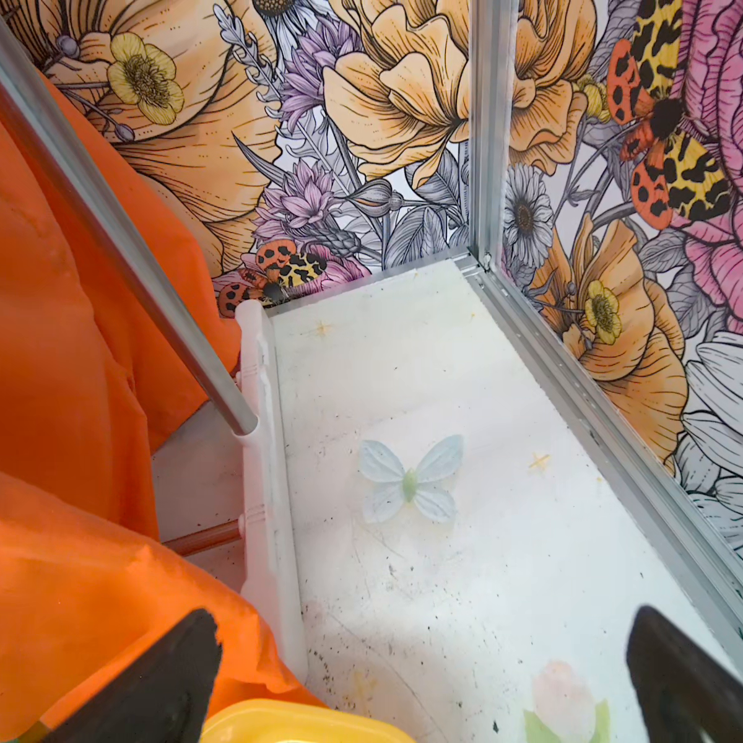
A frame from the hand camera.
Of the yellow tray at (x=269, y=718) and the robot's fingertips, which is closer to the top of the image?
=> The robot's fingertips are nearer the top of the image than the yellow tray at (x=269, y=718).
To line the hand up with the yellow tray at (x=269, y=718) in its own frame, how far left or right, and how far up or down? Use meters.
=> It's 0.091 m to the left and 0.183 m down in the gripper's frame.
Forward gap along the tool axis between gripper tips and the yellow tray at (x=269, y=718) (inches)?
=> 2.9 in along the approach axis.
